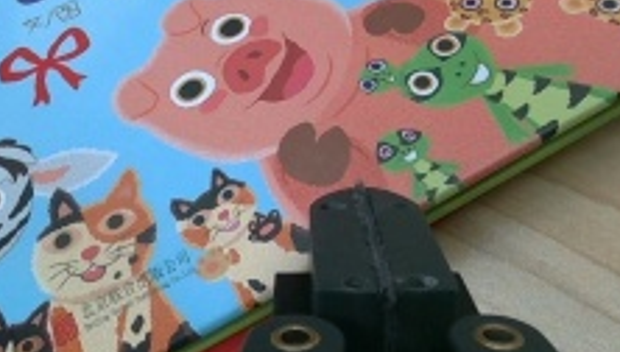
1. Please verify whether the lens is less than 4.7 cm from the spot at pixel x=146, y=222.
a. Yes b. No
b. No
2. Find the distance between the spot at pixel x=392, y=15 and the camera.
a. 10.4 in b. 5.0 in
b. 5.0 in
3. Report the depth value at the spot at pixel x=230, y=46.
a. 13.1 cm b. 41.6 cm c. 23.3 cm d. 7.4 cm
a. 13.1 cm
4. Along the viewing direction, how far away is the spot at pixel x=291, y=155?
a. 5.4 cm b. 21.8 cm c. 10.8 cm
c. 10.8 cm
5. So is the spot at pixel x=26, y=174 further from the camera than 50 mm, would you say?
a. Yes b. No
a. Yes
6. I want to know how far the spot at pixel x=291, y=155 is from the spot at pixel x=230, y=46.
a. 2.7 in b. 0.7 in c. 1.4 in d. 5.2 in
c. 1.4 in
